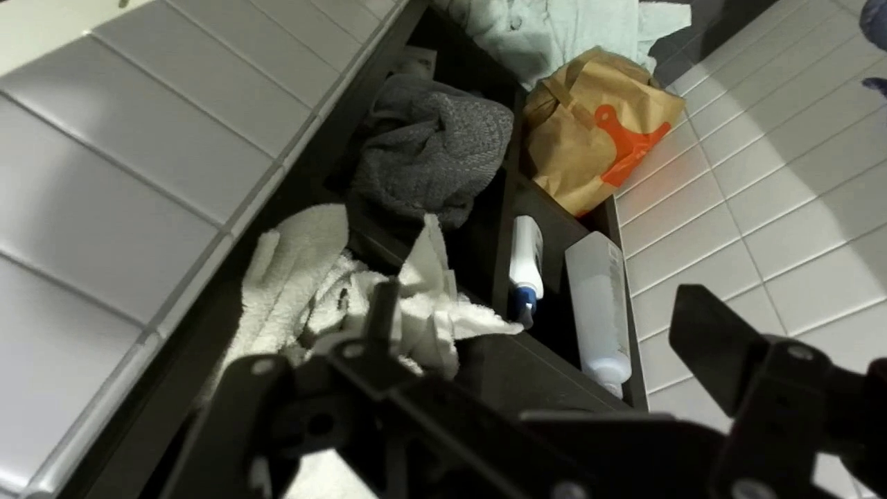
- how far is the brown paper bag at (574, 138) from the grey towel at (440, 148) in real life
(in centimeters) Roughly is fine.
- approximately 24 cm
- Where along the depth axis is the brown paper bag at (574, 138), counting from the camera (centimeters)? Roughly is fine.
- approximately 68 cm
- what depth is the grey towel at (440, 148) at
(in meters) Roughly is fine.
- approximately 0.52 m
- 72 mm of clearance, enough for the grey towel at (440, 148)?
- no
